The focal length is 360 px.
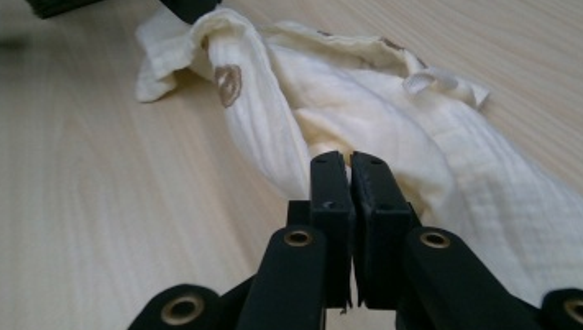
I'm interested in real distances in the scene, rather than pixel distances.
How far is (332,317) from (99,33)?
279mm

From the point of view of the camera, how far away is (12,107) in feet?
0.82

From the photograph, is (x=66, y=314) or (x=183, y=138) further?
(x=183, y=138)

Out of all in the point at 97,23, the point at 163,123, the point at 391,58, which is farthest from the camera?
the point at 97,23

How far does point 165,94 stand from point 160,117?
0.02 m

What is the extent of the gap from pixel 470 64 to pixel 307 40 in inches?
4.19

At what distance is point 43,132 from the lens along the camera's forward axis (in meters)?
0.23

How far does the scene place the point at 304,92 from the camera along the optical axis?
16.4cm

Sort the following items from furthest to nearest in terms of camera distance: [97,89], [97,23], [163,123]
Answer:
[97,23], [97,89], [163,123]

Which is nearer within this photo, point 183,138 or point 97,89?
point 183,138

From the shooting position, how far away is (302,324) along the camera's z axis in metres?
0.05

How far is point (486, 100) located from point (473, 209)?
95 mm

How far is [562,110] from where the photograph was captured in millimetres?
194

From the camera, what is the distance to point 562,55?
219mm

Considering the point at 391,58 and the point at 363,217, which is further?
the point at 391,58

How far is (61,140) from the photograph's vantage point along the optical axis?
22.7 centimetres

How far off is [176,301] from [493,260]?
0.12 metres

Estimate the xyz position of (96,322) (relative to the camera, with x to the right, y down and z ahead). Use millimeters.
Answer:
(-85, 69, 162)

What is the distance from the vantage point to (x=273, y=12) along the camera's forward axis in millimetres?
278

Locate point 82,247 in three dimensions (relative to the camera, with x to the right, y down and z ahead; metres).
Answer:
(-0.103, 0.041, 0.183)

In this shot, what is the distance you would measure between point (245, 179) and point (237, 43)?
7.0 cm

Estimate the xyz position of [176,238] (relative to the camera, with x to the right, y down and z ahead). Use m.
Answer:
(-0.056, 0.036, 0.179)

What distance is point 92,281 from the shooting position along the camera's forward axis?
173 millimetres
